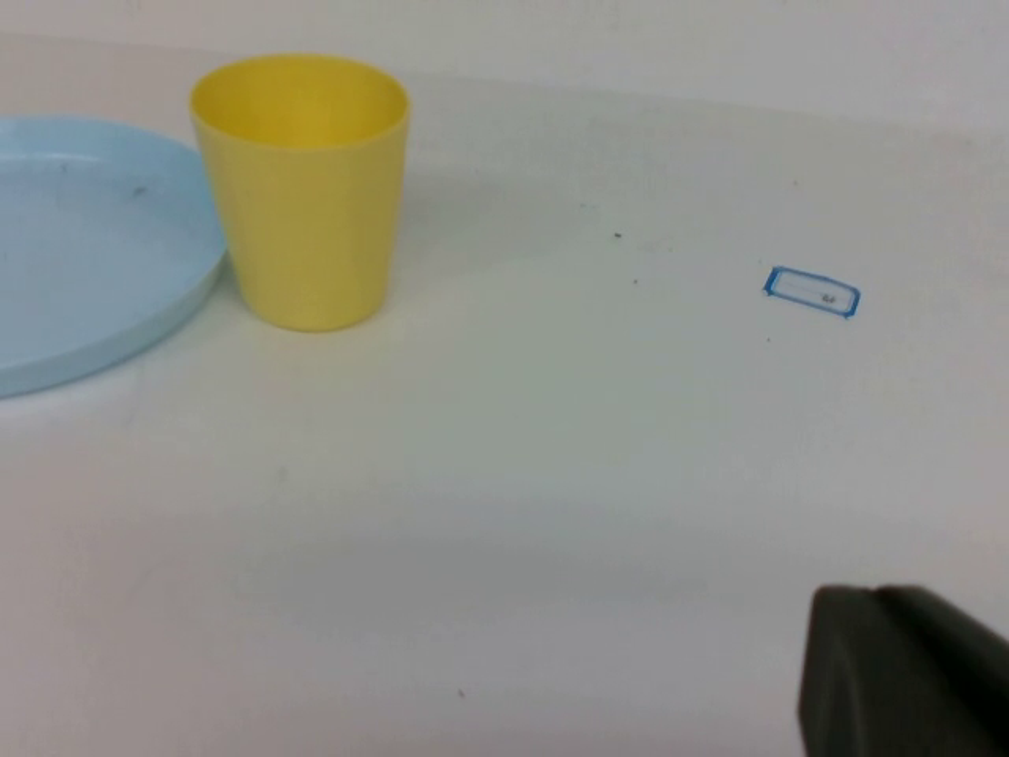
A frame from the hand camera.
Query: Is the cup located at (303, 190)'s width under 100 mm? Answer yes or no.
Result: yes
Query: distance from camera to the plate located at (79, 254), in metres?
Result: 0.403
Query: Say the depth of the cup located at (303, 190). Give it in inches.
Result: 12.8
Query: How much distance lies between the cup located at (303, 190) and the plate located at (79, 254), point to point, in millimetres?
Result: 134
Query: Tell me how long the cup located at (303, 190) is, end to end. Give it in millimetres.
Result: 108
